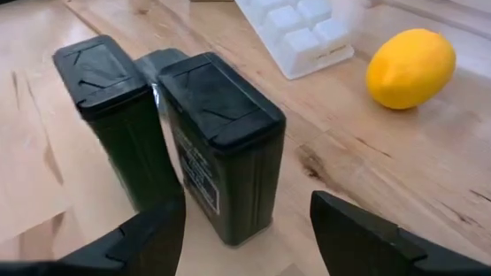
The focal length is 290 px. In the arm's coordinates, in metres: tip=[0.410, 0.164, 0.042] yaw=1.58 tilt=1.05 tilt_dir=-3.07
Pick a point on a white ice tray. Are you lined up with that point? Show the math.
White ice tray: pixel (306, 38)
Spot straight below the gripper: (256, 256)
Gap right in the image ≈ 0.054 m
Gap up in the image ≈ 0.171 m
Image right, in the arm's axes = (cos(yaw), sin(yaw)) = (cos(1.58), sin(1.58)) = (-0.009, 1.000)
Image up, in the arm's axes = (-sin(yaw), cos(yaw)) = (-1.000, -0.009)
Move = gap right × image right + gap up × image up = 0.054 × (-0.009, 1.000) + 0.171 × (-1.000, -0.009) = (-0.171, 0.052) m
Target = tip + move = (0.410, 0.164) + (-0.171, 0.052) = (0.239, 0.216) m
Length of the move = √((-0.171)² + 0.052²) = 0.179 m
Lined up (within 0.02 m)? 0.179 ≥ 0.02, so no
